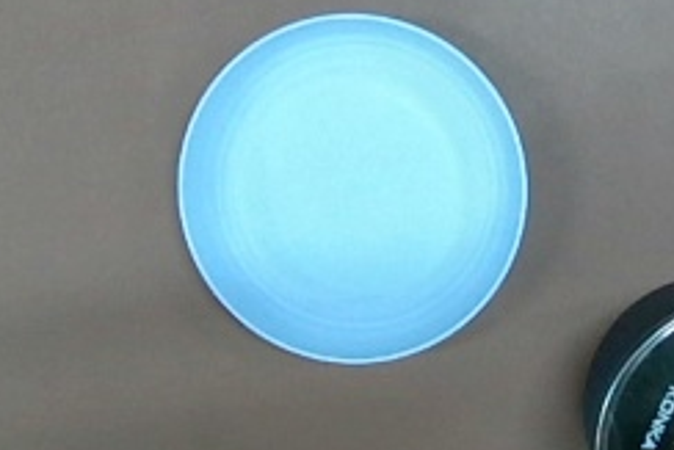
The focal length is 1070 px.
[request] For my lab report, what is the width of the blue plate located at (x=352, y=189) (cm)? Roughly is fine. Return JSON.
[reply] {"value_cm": 20}
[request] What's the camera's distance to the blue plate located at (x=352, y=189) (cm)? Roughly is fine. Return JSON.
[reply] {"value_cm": 63}
